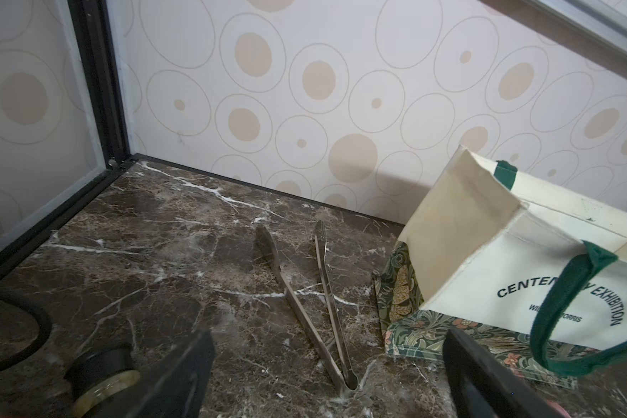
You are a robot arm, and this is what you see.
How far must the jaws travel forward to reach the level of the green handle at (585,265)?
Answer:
The remaining forward travel before the fingers are even with the green handle at (585,265) is 9.4 centimetres.
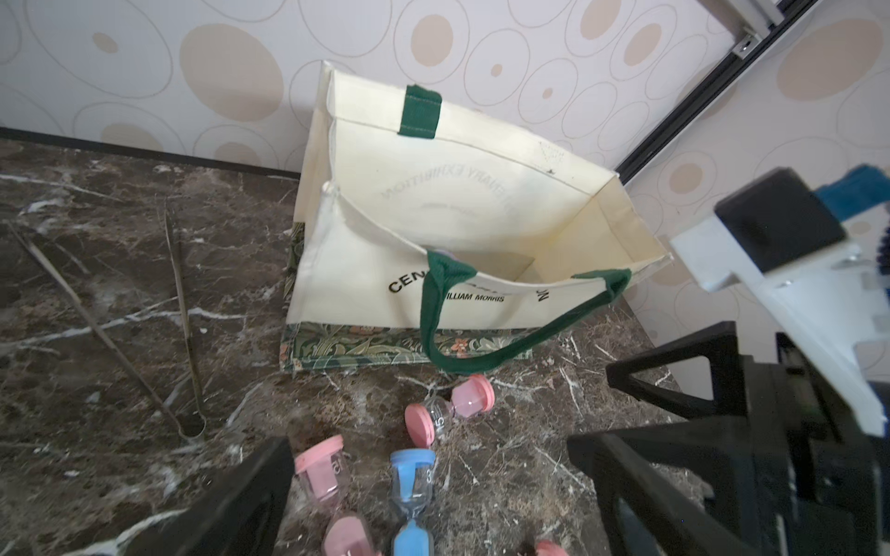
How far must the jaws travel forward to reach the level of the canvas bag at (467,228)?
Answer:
The remaining forward travel before the fingers are even with the canvas bag at (467,228) is 32.6 centimetres.
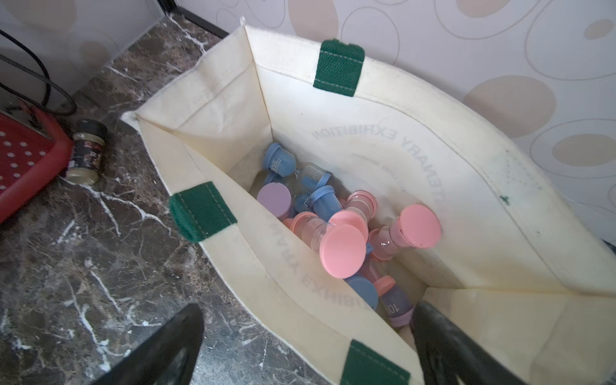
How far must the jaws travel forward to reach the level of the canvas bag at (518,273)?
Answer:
The remaining forward travel before the fingers are even with the canvas bag at (518,273) is 6.4 centimetres.
